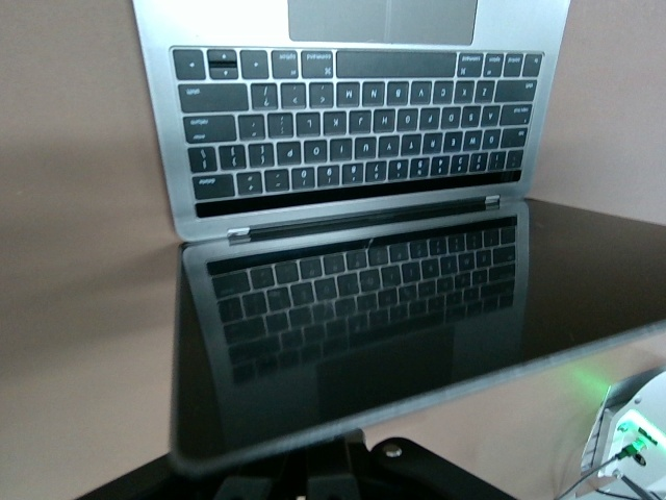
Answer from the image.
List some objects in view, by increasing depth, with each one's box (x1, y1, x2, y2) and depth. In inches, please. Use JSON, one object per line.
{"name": "silver laptop", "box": [134, 0, 569, 473], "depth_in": 11.7}
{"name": "white electronic device", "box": [582, 369, 666, 500], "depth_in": 23.6}

